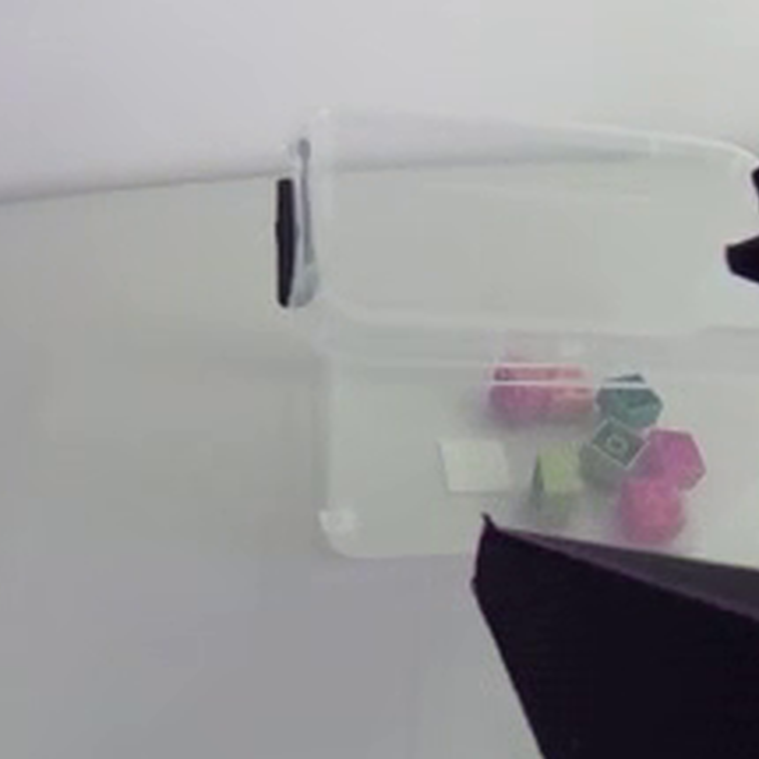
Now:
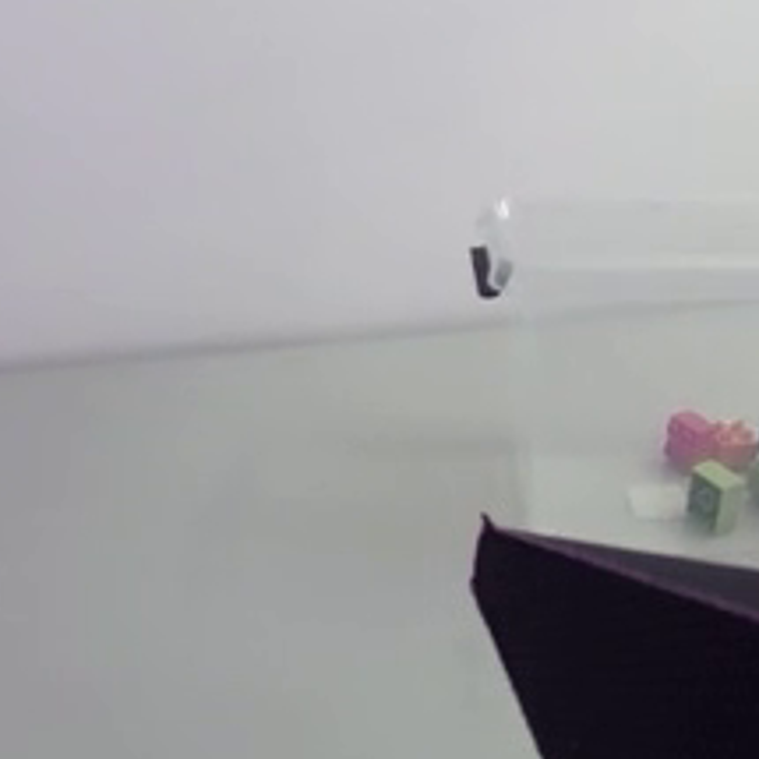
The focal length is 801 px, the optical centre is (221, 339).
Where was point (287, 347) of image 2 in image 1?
[72, 189]
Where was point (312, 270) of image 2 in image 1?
[99, 103]
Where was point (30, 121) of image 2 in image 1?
out of view
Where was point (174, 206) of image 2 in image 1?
out of view
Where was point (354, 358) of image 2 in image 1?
[146, 207]
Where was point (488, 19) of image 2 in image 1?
out of view
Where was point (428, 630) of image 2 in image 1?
[219, 632]
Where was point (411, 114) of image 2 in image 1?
out of view
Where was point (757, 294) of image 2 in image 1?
[629, 343]
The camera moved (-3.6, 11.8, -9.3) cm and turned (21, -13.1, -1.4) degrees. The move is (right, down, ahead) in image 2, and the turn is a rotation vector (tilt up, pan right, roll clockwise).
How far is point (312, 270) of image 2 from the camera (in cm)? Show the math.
In image 1: (99, 103)
Lens distortion: too large to triangulate
Depth: about 78.6 cm
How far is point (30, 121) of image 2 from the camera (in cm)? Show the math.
In image 1: out of view, so can't triangulate
Depth: about 74.7 cm
